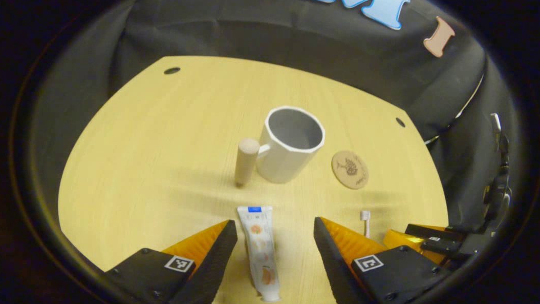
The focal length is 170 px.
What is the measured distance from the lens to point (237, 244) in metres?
0.209

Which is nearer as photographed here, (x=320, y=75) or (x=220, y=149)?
(x=220, y=149)

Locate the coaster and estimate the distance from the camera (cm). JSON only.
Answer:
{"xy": [350, 169], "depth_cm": 33.5}

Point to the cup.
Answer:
(288, 145)

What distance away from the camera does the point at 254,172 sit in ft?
0.964

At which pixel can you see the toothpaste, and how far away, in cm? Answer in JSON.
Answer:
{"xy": [261, 251], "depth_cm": 19.6}

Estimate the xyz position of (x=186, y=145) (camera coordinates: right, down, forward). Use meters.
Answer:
(-0.169, -0.014, 0.298)

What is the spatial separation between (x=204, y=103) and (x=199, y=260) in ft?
1.312

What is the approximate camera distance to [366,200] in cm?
29.3

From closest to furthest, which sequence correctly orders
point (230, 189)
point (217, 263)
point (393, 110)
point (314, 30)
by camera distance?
point (217, 263), point (230, 189), point (314, 30), point (393, 110)

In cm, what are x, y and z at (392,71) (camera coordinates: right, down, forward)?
(53.8, -40.7, 48.5)

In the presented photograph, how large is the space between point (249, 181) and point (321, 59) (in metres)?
0.610

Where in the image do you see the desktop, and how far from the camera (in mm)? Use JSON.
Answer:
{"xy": [153, 144], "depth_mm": 281}

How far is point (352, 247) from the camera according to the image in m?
0.084

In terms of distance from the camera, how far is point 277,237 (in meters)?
0.227

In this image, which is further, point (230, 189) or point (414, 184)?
point (414, 184)

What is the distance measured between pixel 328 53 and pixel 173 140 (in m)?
0.648

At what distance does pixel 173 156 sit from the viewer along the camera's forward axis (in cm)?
27.8

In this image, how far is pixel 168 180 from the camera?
24.7cm

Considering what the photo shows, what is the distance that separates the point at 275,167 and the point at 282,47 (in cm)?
58.1

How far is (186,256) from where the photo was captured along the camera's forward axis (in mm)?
74
